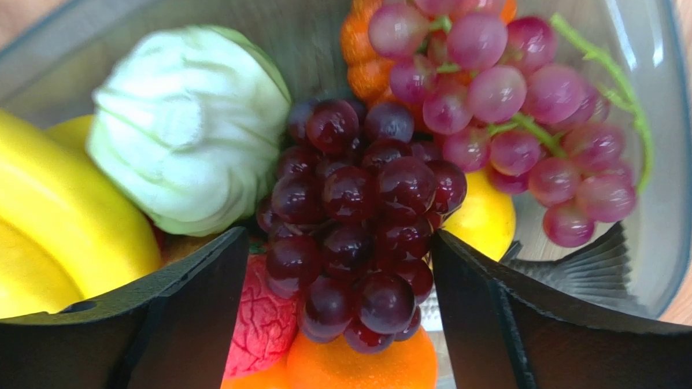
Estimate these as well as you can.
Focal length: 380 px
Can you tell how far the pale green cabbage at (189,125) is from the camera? I'd say 13.5 cm.
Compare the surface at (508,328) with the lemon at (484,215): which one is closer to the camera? It looks like the surface at (508,328) is nearer.
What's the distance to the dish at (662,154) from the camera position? About 13.7 cm.
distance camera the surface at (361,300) Depth: 12.5 cm.
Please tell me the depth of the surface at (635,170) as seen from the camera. That's 14.1 cm.
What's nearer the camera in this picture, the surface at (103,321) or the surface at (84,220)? The surface at (103,321) sits closer.
